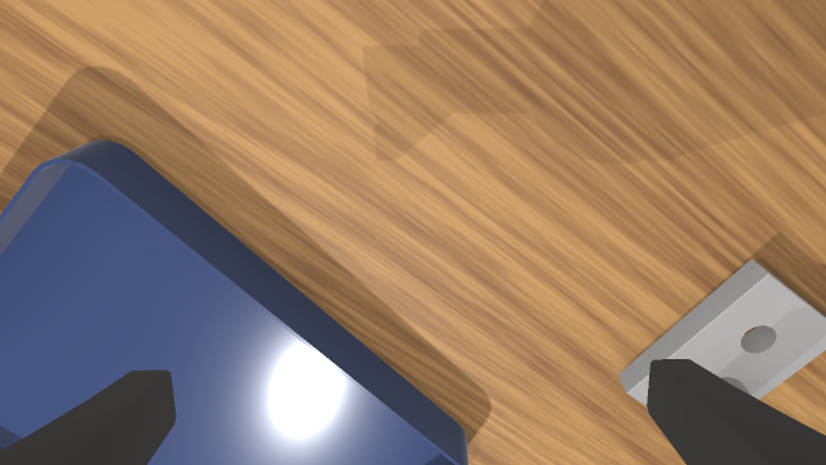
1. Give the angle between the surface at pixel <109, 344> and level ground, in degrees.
0 degrees.
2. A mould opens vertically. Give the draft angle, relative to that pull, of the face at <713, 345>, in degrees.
90 degrees.
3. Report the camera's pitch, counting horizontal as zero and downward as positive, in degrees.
65 degrees.
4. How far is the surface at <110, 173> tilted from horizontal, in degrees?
89 degrees.
